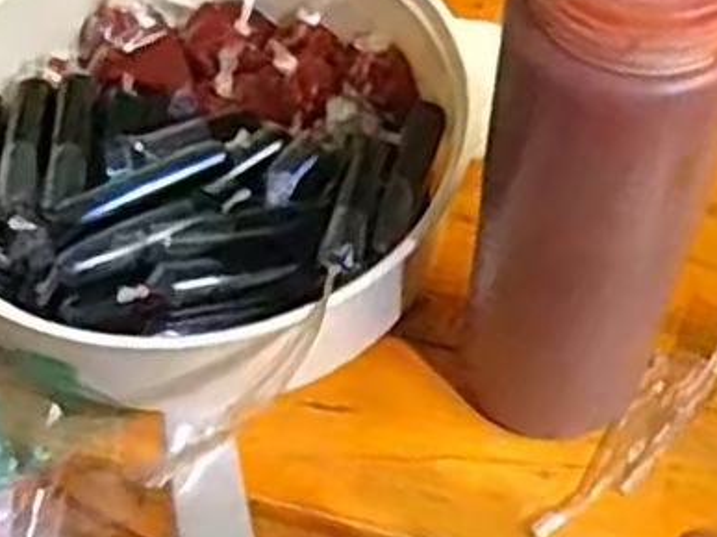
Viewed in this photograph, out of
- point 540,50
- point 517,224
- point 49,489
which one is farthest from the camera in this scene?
point 49,489

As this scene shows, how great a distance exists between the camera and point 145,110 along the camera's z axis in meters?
0.530

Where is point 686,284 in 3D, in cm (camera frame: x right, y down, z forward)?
(14.0, 0.7, 54.2)

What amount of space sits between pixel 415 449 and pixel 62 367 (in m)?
0.147

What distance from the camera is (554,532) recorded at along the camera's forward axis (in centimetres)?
47.0

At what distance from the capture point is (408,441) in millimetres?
493

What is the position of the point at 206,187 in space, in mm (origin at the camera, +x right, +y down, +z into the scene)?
(-60, -32, 486)

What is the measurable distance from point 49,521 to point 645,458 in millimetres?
234

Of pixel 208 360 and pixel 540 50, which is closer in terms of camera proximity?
pixel 540 50

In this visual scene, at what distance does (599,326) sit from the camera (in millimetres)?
426

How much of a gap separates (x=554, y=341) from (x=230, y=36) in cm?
22.4

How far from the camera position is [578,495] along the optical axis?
47.9cm

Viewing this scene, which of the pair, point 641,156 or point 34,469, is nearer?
point 641,156

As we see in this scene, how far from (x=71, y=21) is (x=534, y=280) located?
0.929 feet

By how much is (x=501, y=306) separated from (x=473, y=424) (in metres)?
0.075

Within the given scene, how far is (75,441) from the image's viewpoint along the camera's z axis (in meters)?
0.484

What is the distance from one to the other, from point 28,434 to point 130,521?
0.058 meters

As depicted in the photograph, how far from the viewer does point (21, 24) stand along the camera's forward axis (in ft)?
1.850

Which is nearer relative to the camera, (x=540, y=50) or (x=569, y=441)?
(x=540, y=50)

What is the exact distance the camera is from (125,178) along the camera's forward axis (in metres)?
0.483

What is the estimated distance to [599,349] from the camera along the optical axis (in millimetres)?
436

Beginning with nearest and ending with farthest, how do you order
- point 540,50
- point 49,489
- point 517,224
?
point 540,50 < point 517,224 < point 49,489

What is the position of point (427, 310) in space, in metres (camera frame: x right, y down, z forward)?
(0.028, 0.018, 0.518)
